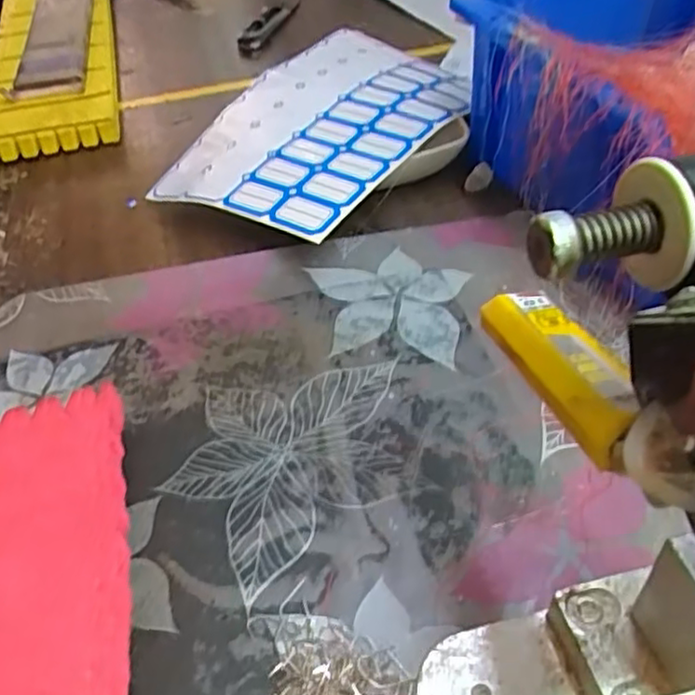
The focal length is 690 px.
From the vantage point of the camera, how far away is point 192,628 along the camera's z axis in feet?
0.639

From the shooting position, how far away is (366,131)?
1.126 feet

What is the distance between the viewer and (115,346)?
280 mm

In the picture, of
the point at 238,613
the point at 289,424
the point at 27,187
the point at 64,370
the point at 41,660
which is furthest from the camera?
the point at 27,187

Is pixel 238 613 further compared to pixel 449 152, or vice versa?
pixel 449 152

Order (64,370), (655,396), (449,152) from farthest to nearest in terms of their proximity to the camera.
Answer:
1. (449,152)
2. (64,370)
3. (655,396)

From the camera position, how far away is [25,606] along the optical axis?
186 mm

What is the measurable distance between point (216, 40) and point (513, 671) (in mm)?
503

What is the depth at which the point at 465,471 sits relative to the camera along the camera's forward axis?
0.227 m

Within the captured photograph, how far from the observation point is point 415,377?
259mm

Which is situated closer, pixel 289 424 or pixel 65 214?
pixel 289 424

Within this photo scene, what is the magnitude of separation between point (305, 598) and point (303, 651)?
0.62 inches

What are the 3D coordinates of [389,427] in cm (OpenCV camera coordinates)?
(1.5, 2.8, 24.3)

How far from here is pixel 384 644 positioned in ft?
0.614

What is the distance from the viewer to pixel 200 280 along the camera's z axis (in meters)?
0.300

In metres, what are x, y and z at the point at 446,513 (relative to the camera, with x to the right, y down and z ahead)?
(0.031, 0.052, 0.216)

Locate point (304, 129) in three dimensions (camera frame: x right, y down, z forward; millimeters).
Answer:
(-22, -109, 346)

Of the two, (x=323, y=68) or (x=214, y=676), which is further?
(x=323, y=68)

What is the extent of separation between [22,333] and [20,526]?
0.109 meters

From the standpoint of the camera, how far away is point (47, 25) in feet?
1.658

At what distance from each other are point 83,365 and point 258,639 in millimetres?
137

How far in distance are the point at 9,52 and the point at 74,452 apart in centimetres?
37.6

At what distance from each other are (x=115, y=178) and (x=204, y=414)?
0.192 meters
